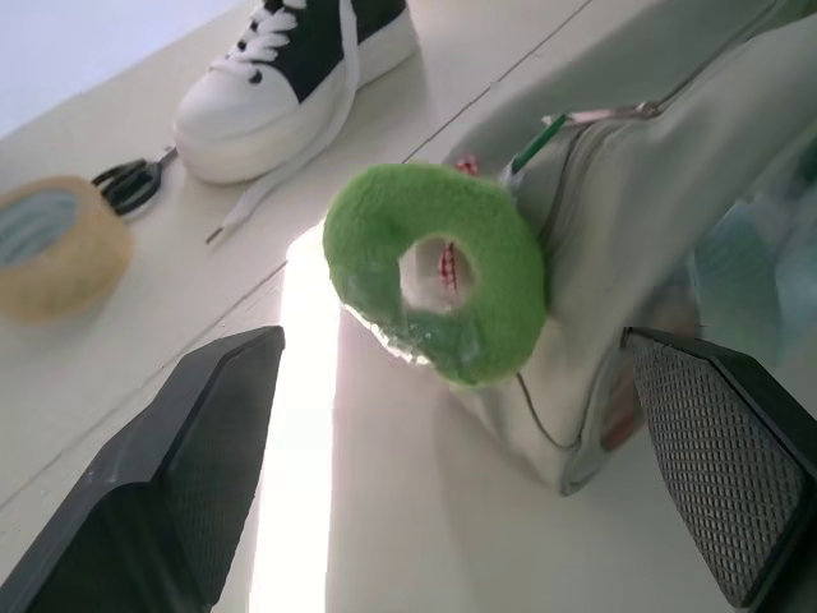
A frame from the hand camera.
Is the black-and-white sneaker a place that the green plush keychain reaches by moving closer to the camera or farther from the camera?
farther
Which way, left or right, should the black-and-white sneaker be dragged across the image to reach the green plush keychain?
right
Is the 10 cm opening of the gripper too small for the green plush keychain? (Y/N)
N
In this photo, which way must the green plush keychain travel vertically to reach the black-and-white sneaker: up or down?
up
